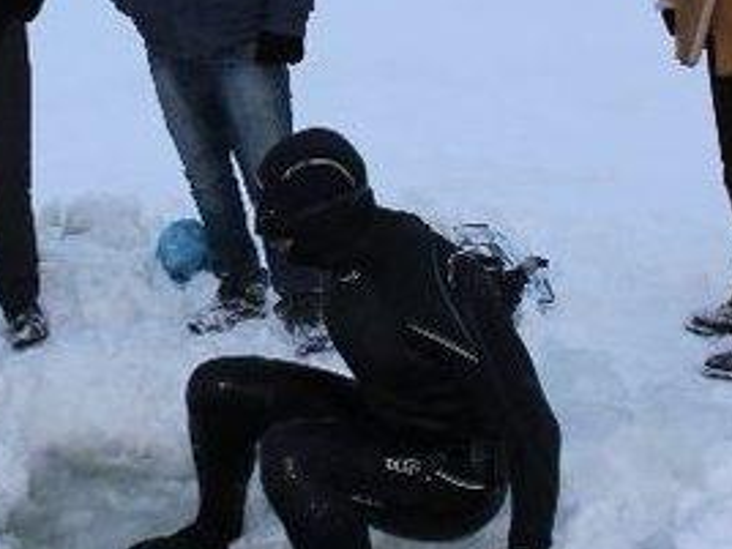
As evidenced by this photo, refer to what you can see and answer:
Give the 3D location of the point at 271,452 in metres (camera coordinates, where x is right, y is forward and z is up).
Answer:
(-0.22, 3.43, -0.42)

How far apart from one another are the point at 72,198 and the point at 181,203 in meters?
0.47

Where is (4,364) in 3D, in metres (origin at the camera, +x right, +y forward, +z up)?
(-1.19, 4.68, -0.30)

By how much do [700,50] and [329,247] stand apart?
5.07 ft

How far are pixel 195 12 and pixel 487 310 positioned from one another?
1726 millimetres

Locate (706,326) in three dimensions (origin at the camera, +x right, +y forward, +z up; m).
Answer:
(1.06, 4.70, -0.16)

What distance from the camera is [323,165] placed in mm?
3250

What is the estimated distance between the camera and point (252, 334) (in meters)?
4.87

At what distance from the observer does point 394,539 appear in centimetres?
404

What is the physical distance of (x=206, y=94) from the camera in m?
4.78

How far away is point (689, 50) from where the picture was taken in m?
4.29

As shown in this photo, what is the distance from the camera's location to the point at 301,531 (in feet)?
11.1

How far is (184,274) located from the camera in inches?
209

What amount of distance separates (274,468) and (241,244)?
5.71 feet

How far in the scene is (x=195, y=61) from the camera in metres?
4.70

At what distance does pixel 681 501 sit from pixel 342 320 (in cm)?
98

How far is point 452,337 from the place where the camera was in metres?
3.29

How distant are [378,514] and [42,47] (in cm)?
699
